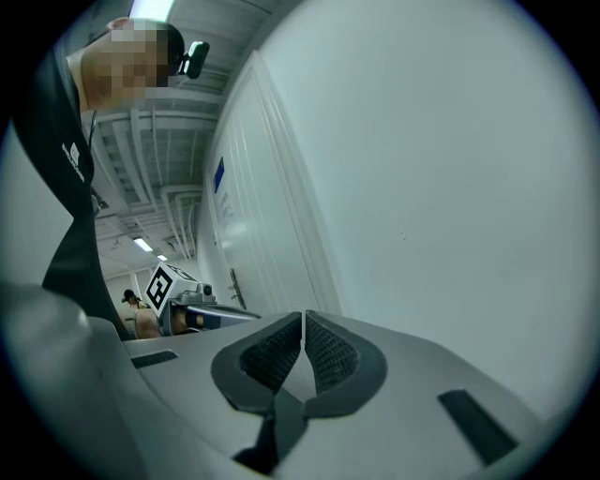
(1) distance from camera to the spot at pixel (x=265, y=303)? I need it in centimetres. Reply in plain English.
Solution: The spot at pixel (x=265, y=303) appears at a camera distance of 68.7 centimetres.
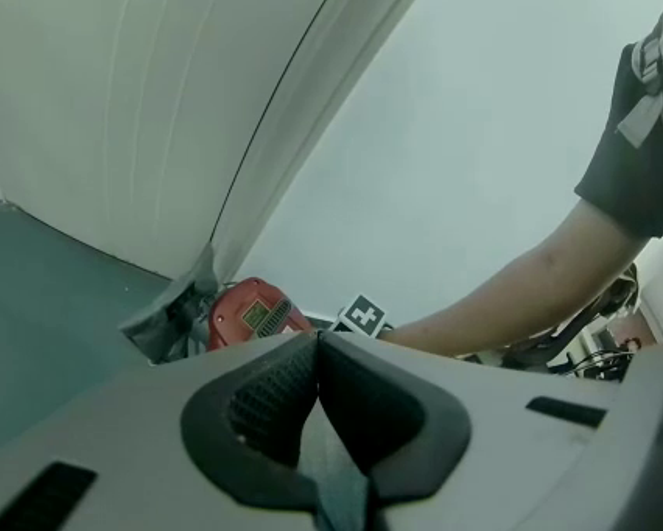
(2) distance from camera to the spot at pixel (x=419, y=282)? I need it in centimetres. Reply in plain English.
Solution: The spot at pixel (x=419, y=282) appears at a camera distance of 84.4 centimetres.
